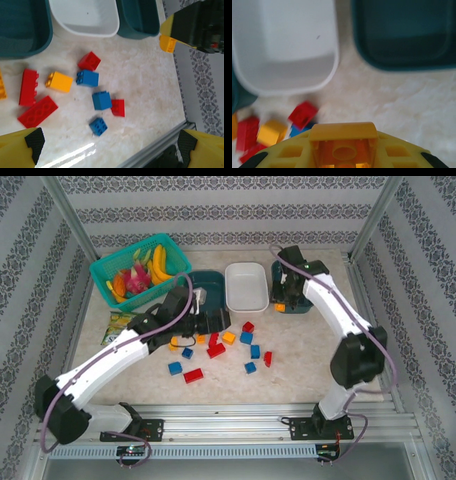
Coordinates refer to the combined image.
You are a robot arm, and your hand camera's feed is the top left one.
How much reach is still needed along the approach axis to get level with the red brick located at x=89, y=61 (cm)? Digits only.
22.7

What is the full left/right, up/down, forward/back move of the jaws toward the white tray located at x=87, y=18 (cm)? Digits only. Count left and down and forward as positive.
(+6.0, -7.3, +33.0)

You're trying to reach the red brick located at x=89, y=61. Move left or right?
left

